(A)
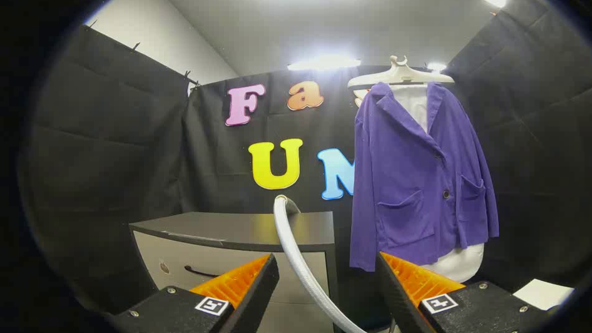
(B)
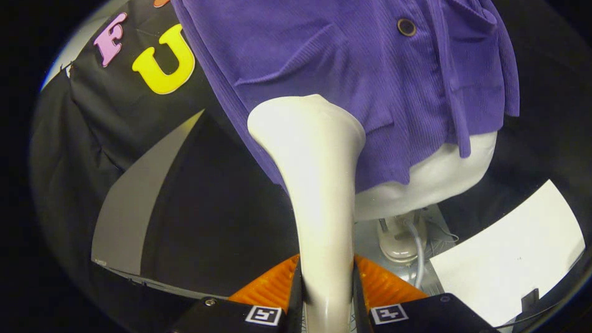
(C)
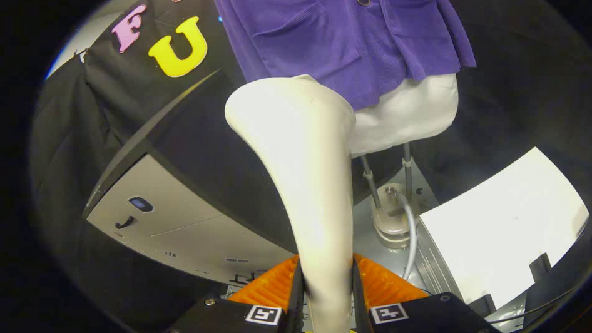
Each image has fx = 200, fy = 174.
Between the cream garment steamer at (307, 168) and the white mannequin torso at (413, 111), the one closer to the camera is the cream garment steamer.
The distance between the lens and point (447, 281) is 325 mm.
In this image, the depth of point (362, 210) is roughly 1102 mm.
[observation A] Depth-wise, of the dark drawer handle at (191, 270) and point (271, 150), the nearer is the dark drawer handle at (191, 270).
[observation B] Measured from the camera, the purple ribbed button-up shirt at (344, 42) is 157 mm away.
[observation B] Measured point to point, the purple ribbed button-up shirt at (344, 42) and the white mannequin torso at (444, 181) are 243 mm apart.
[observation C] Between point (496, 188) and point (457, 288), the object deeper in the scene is point (496, 188).
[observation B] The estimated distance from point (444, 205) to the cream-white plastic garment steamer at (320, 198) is 1126 mm.
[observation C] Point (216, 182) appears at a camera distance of 251 mm.
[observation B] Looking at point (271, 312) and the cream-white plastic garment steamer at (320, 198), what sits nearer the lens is point (271, 312).
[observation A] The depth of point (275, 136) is 1159 mm.
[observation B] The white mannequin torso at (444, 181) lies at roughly 234 mm from the camera.
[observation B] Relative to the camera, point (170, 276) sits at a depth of 134 mm.
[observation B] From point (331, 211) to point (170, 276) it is 164 mm.
